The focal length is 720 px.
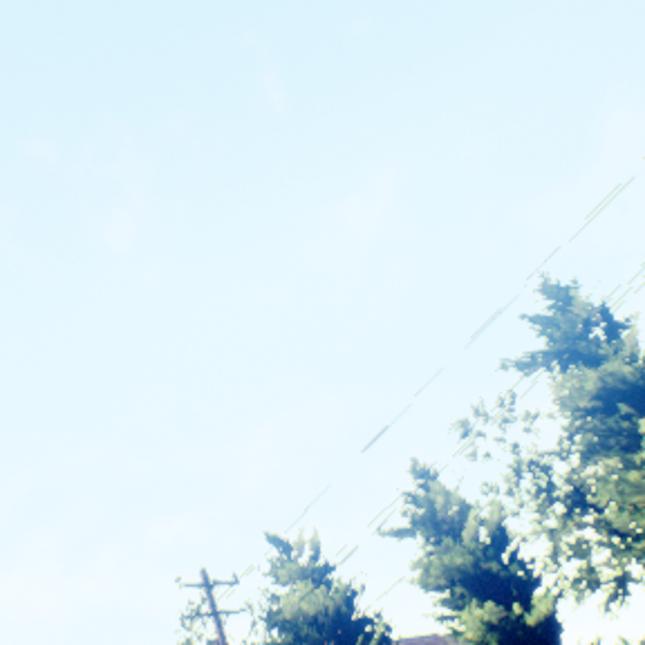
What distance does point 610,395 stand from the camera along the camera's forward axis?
14.6 m

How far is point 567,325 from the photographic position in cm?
1599

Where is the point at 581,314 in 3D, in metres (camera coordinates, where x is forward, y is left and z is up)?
(15.66, -5.45, 0.19)

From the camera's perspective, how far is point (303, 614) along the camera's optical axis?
20.7 meters

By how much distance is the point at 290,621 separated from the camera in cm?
2037

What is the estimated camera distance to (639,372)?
14015mm

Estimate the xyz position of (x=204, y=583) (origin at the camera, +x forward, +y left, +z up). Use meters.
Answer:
(20.70, 3.43, -7.45)

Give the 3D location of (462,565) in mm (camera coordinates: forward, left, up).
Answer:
(16328, -3034, -5338)

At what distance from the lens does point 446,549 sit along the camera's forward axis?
16755mm

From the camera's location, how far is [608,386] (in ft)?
46.3

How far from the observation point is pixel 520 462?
1461 inches

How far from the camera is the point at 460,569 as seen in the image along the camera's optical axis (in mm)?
16345
